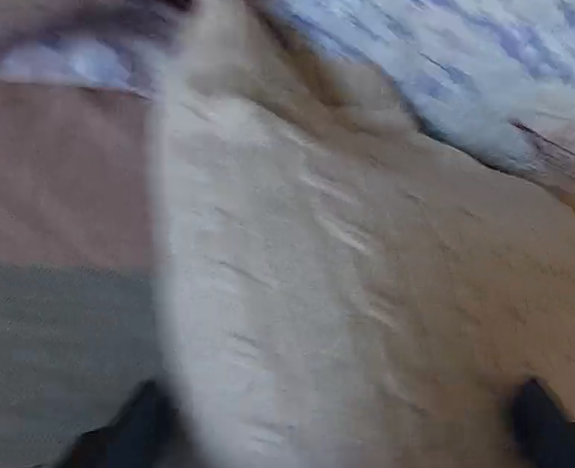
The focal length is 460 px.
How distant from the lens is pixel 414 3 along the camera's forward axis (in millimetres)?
144

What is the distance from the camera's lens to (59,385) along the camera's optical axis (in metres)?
0.10

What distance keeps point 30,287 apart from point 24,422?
3.4 centimetres

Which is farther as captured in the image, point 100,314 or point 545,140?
point 545,140

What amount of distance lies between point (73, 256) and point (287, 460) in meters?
0.08

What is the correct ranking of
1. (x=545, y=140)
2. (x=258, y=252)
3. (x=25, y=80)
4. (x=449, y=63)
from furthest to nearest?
1. (x=545, y=140)
2. (x=449, y=63)
3. (x=25, y=80)
4. (x=258, y=252)

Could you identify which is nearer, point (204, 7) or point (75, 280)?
point (75, 280)

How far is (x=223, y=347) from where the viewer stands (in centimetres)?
9.7

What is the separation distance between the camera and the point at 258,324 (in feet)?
0.33

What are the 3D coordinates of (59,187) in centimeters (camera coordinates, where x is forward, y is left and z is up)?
(12.2, 6.7, 1.4)

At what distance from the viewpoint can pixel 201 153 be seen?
120 millimetres

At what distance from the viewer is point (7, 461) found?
0.262 feet

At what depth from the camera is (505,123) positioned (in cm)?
19.2

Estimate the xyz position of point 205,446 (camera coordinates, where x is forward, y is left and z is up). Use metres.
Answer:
(0.091, 0.019, -0.045)

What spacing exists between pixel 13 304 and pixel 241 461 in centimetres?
6.8

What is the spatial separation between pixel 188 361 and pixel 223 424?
0.02 metres

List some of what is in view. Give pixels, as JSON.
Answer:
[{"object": "beige garment", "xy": [346, 299]}]

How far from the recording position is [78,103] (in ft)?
0.46
